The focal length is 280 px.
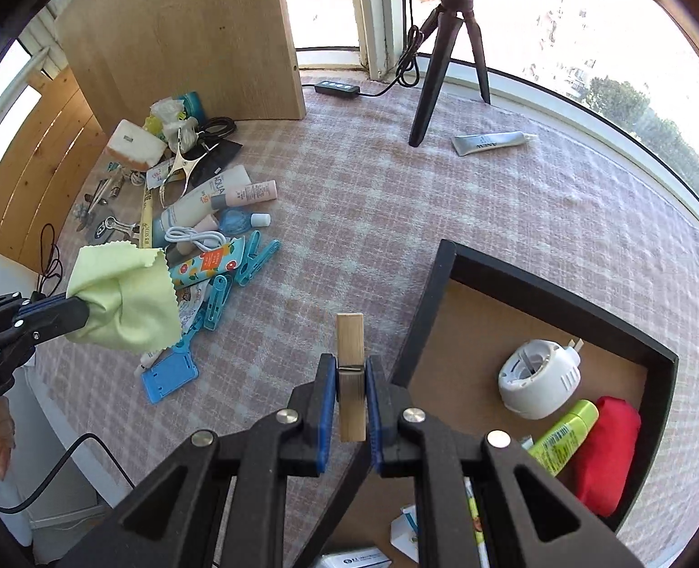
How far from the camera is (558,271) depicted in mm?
223

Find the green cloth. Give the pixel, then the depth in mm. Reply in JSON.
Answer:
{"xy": [122, 300], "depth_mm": 118}

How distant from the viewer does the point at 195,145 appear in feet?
0.994

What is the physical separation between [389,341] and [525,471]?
0.587 feet

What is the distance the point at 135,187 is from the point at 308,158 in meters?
0.309

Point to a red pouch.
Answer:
(605, 446)

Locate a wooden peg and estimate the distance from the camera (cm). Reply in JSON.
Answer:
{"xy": [350, 373], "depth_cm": 11.5}

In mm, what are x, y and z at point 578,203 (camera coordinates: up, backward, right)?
(97, -237, 270)

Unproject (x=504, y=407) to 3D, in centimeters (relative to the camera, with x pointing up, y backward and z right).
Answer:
(-10.5, -19.6, 13.2)

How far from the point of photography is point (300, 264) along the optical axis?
0.258m

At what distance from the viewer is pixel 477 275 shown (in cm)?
20.6

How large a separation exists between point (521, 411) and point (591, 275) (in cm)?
17.8

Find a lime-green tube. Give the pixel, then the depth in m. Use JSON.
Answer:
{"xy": [562, 434], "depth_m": 0.141}

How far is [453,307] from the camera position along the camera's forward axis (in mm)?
227

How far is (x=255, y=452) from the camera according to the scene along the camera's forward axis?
0.198 ft

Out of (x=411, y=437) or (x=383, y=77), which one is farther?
(x=383, y=77)

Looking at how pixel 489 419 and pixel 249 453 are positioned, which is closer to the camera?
pixel 249 453

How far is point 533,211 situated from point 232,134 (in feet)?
1.289

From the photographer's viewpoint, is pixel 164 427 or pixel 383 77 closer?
pixel 164 427

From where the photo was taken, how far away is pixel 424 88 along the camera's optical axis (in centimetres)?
22.8

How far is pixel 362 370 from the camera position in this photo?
4.55 inches
